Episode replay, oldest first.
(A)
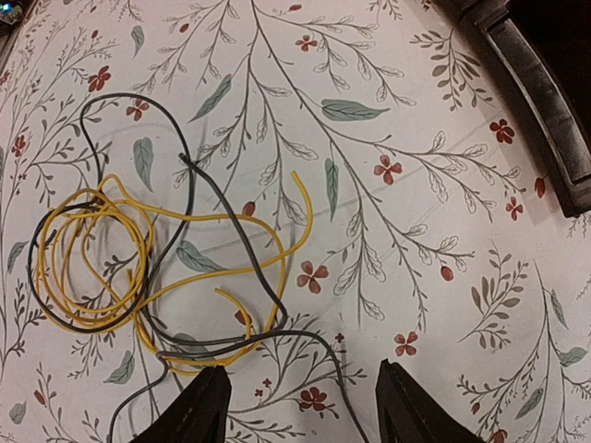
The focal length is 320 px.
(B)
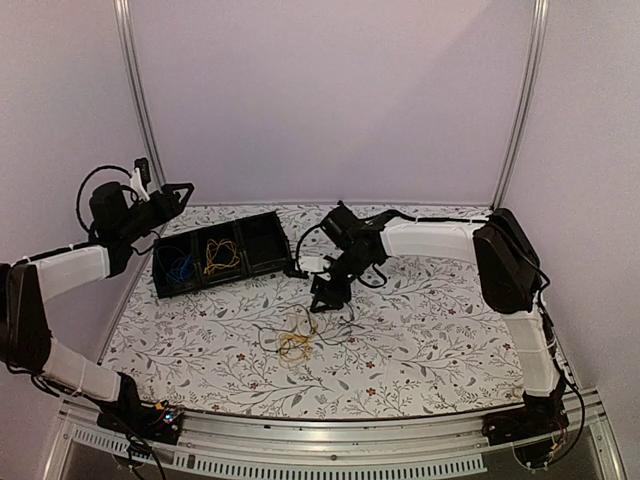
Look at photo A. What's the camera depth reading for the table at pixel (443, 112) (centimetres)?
~15.3cm
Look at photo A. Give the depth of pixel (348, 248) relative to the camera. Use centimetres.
~14.0cm
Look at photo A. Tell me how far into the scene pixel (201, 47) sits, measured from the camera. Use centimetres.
~16.3cm
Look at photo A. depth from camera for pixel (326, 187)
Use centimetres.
~14.6cm
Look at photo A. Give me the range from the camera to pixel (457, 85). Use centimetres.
~15.6cm
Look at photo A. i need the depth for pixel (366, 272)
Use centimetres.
~13.8cm
